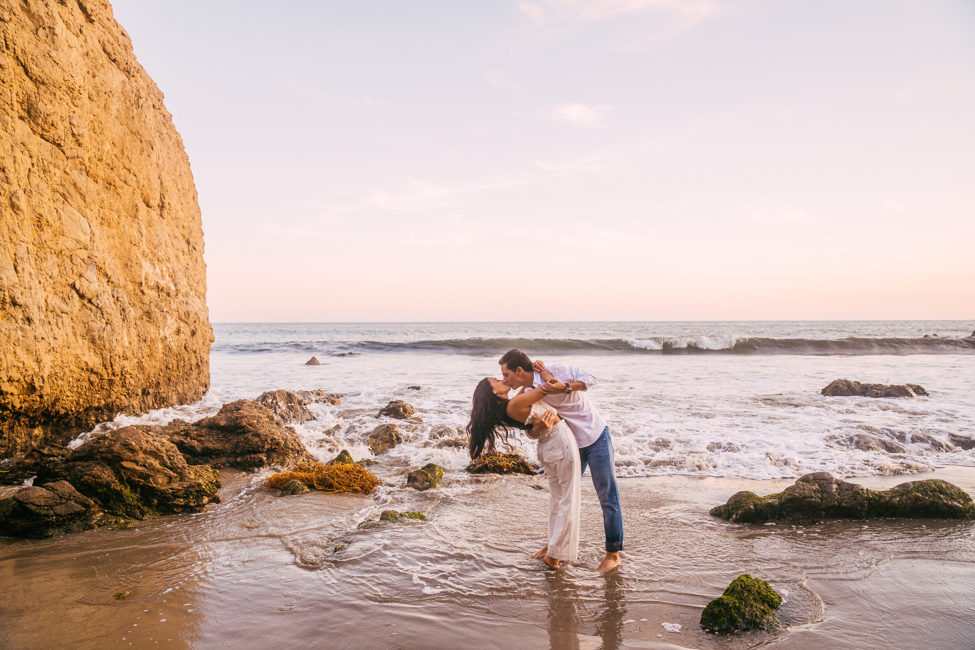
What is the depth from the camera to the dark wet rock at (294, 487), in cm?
575.0
